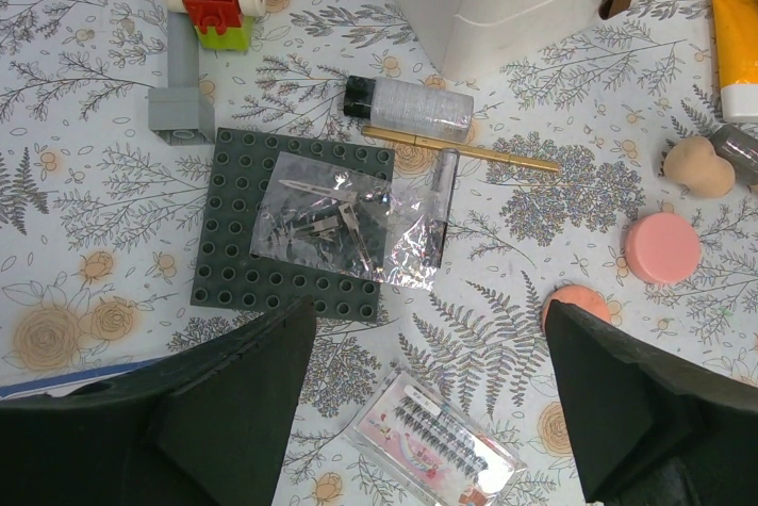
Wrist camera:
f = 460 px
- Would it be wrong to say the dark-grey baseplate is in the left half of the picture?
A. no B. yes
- A.
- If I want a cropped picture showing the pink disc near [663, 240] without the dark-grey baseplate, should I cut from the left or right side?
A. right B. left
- B.
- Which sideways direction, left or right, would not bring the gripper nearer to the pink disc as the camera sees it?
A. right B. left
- B.
